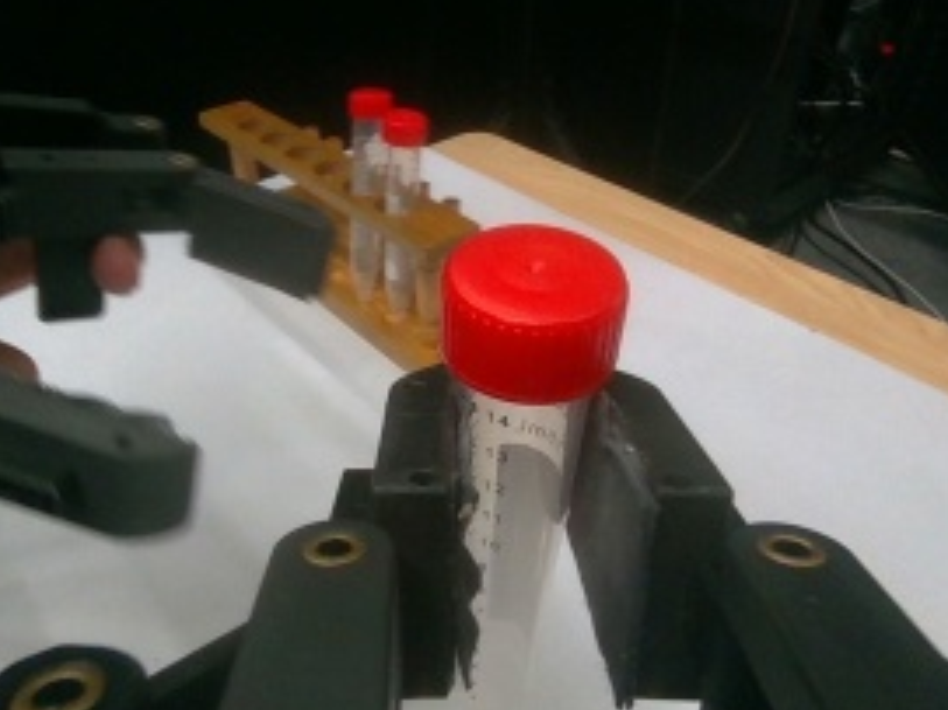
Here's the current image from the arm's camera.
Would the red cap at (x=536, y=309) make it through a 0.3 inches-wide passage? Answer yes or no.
no
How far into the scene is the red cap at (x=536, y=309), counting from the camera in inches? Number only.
2.8
